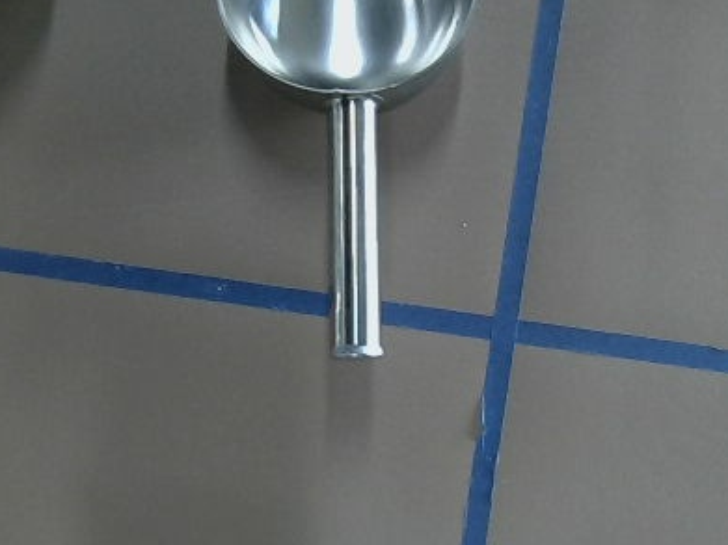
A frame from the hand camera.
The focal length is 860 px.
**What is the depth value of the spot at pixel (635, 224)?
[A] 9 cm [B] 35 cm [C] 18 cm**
B

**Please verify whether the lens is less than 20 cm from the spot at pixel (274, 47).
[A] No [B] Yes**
A

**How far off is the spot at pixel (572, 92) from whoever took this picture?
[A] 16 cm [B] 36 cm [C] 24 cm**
B

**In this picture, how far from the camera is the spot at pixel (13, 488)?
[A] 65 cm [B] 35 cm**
B

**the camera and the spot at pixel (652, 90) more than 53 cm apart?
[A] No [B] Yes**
A

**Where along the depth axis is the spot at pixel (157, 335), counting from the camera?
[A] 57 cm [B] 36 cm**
B

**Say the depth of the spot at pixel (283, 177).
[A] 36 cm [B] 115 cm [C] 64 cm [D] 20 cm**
A

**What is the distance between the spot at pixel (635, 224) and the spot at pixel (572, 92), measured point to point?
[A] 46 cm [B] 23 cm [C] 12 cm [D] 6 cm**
D

